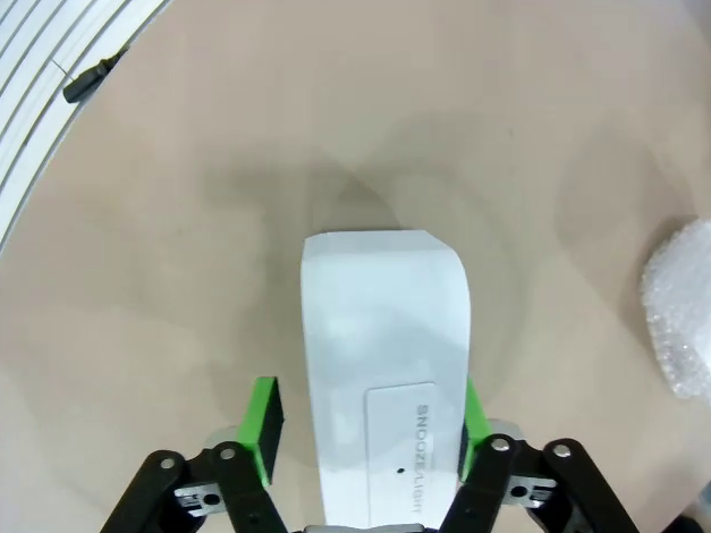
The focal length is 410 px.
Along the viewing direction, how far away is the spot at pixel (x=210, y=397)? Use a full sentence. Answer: The estimated depth of the spot at pixel (x=210, y=397) from the camera is 189 millimeters.
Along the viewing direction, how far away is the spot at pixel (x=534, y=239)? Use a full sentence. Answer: The estimated depth of the spot at pixel (x=534, y=239) from the camera is 188 millimeters.
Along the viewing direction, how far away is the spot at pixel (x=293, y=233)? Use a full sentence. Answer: The estimated depth of the spot at pixel (x=293, y=233) from the camera is 174 millimeters.
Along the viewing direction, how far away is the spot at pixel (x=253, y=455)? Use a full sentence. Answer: The estimated depth of the spot at pixel (x=253, y=455) from the camera is 109 millimeters.
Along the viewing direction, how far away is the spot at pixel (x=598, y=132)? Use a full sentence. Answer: The estimated depth of the spot at pixel (x=598, y=132) from the camera is 177 millimeters.
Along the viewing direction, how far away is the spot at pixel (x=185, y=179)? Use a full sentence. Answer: The estimated depth of the spot at pixel (x=185, y=179) from the camera is 163 millimeters.
